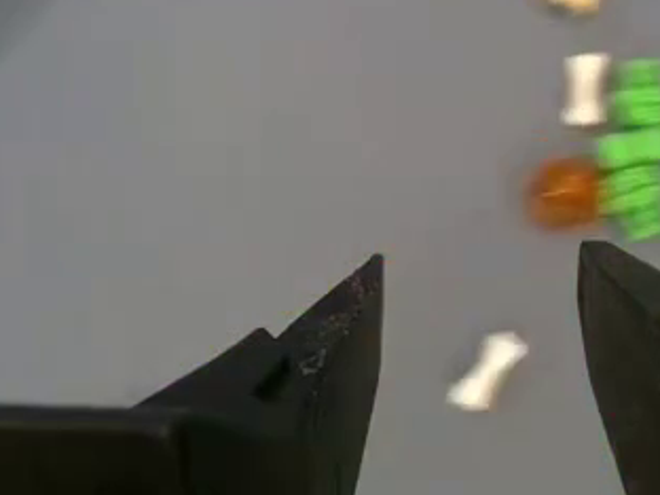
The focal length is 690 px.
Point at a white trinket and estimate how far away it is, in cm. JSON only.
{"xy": [489, 373], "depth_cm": 21.1}
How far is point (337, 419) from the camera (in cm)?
7.2
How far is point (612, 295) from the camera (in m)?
0.09
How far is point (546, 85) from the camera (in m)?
0.23
